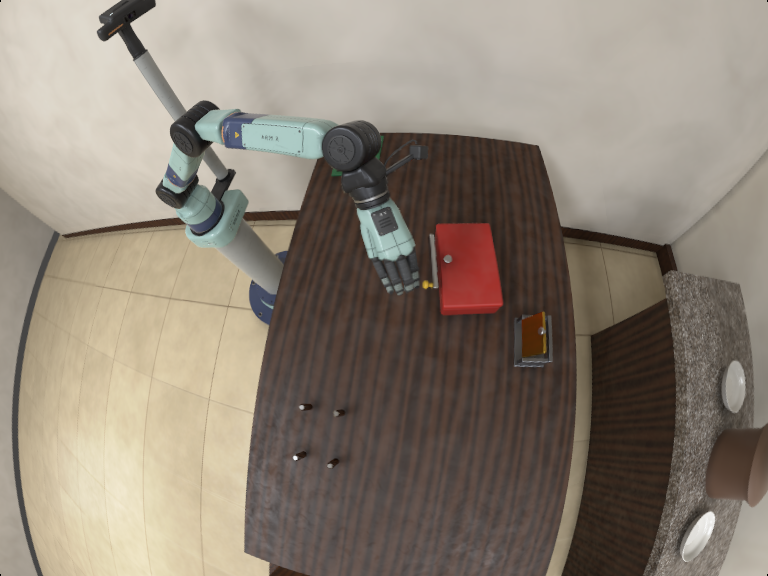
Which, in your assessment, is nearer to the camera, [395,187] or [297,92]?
[395,187]

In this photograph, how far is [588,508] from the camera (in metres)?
0.916

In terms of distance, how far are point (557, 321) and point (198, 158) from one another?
39.34 inches

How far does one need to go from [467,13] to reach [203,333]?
6.842 ft

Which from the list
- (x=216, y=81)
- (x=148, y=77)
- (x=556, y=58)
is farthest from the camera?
(x=216, y=81)

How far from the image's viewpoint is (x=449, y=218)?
779 mm

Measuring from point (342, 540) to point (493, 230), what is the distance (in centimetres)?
89.7

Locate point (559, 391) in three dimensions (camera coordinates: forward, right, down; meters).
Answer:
(0.577, 0.424, 0.250)

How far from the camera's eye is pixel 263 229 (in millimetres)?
1834

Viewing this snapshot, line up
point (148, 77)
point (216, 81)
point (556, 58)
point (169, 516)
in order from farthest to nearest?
point (169, 516) → point (216, 81) → point (556, 58) → point (148, 77)

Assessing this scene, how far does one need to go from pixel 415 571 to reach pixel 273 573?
111.6cm

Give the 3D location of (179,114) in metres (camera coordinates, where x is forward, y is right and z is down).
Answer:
(0.638, -0.652, -0.553)

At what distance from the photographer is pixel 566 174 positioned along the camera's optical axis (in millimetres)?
1129

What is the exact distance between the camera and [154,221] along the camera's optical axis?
1939 millimetres

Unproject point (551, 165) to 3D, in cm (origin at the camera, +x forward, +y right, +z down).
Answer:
(110.5, 78.1, -57.1)

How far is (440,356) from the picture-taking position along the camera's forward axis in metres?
0.645

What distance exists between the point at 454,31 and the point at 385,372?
1.035 metres

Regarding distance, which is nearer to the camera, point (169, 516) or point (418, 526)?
point (418, 526)

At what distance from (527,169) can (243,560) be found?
2437 mm

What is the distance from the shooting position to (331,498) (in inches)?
21.29

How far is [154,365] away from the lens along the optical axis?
1.544m

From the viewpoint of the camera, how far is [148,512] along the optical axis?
44.25 inches

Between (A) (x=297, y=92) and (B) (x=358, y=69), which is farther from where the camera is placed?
(A) (x=297, y=92)
